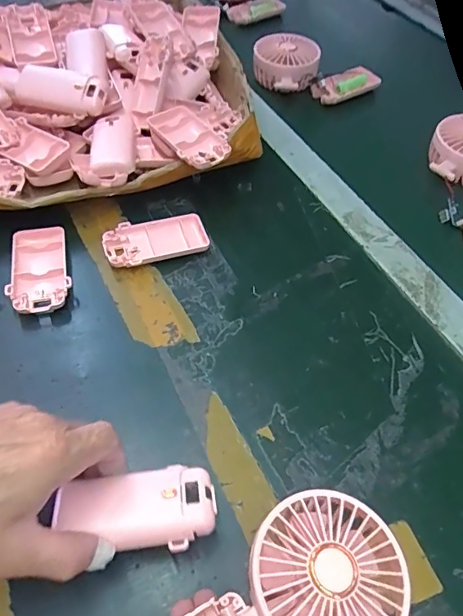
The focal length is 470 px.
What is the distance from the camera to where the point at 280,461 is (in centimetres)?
33.8

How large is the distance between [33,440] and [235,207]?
1.085 ft

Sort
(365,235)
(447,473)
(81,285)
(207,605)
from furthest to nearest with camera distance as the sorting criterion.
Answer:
1. (365,235)
2. (81,285)
3. (447,473)
4. (207,605)

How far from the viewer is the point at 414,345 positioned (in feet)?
1.322

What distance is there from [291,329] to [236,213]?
15.4 centimetres

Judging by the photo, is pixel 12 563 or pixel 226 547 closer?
pixel 12 563

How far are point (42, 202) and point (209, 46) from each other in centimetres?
29.8

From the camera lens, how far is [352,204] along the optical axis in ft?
1.637

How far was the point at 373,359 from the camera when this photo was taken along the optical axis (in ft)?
1.290

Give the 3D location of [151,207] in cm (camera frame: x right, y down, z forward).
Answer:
(-8.3, -10.4, 48.8)

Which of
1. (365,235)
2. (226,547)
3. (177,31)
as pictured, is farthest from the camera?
(177,31)

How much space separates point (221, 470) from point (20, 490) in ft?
0.472

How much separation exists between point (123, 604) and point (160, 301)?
23.0cm

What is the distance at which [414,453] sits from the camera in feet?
1.142

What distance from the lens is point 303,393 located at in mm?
371

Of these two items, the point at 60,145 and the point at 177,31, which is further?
the point at 177,31

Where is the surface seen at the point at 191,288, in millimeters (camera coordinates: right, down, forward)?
(-37, -17, 427)

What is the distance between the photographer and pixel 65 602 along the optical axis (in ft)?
0.928

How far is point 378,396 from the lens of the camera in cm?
37.2

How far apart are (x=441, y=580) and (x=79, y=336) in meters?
0.313

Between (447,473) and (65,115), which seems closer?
(447,473)

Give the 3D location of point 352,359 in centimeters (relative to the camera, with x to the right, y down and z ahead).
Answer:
(10.1, 4.3, 39.3)

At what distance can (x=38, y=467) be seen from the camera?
0.231 meters
